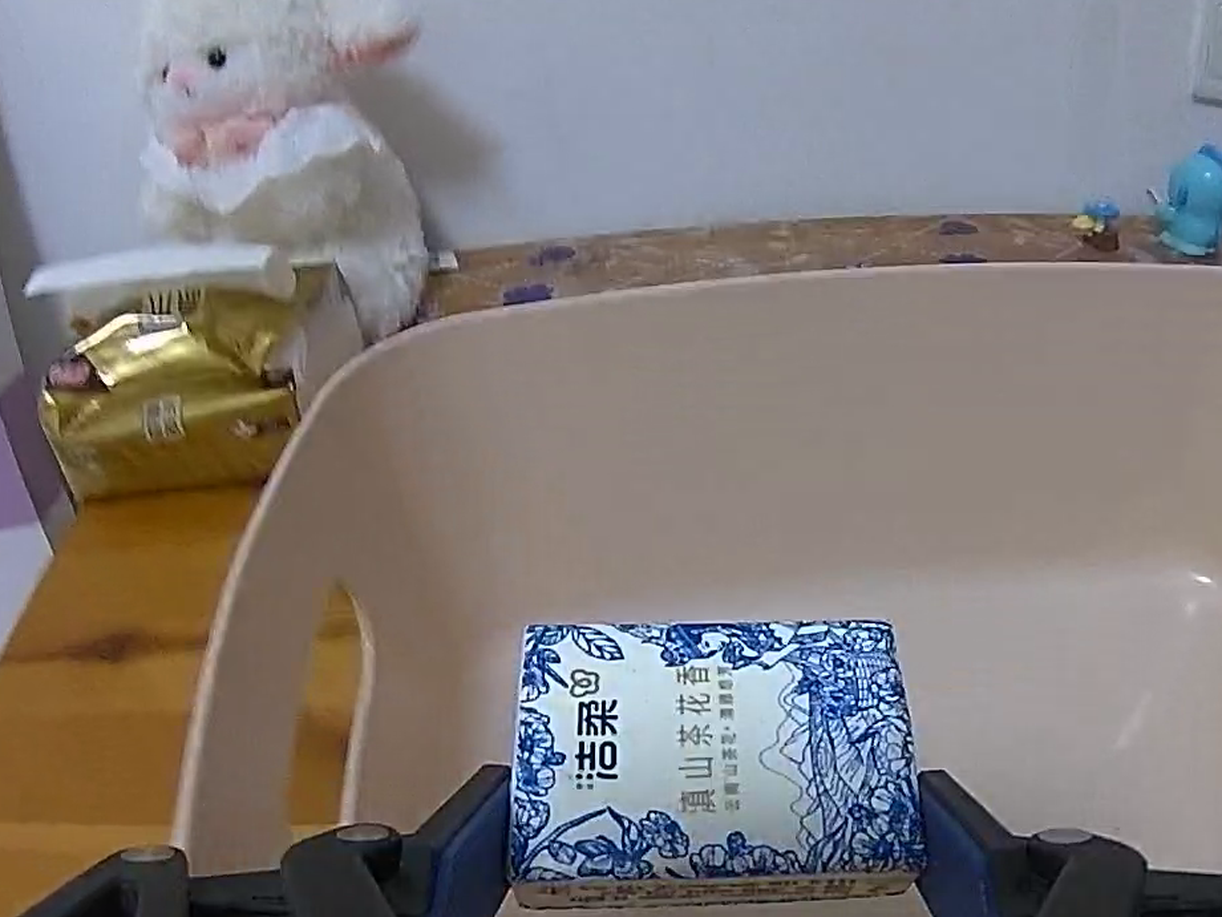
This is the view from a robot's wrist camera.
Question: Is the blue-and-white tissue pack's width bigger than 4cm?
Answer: Yes.

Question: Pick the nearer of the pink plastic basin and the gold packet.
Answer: The pink plastic basin.

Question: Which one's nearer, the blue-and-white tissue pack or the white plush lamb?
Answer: The blue-and-white tissue pack.

